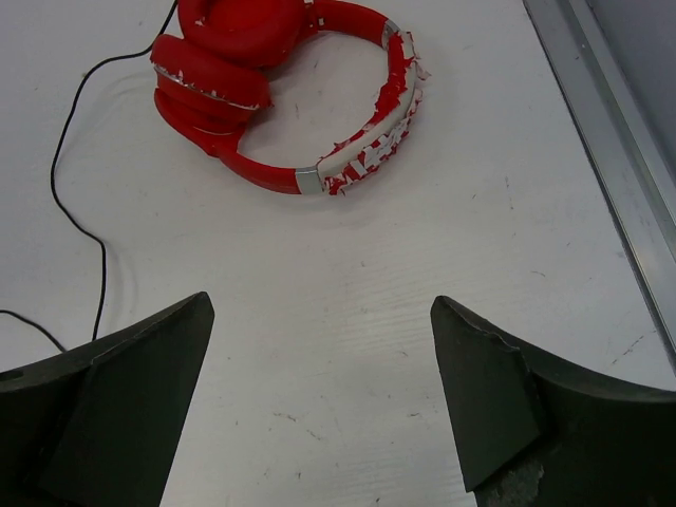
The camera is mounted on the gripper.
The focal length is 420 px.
Can the camera see the red-and-white headband right now?

yes

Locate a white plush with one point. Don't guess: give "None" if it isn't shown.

None

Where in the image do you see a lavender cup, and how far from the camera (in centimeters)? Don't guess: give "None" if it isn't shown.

None

Find the headphones. Give the pixel, then the depth in centimeters. Don't guess: give "None" if it isn't shown.

238,63, 30 cm

